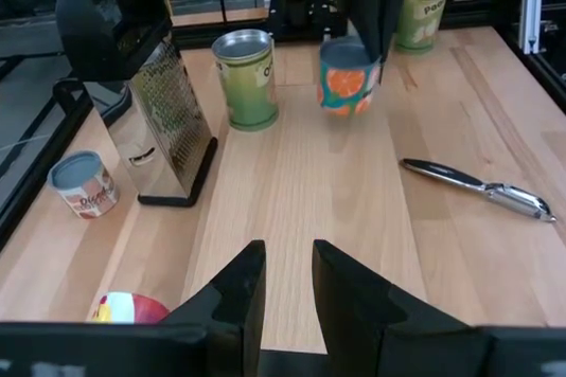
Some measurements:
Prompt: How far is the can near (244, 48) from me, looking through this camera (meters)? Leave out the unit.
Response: 0.385

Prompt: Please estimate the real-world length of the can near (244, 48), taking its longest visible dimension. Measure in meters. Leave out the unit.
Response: 0.118

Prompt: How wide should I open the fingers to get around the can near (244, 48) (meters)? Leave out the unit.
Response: 0.063

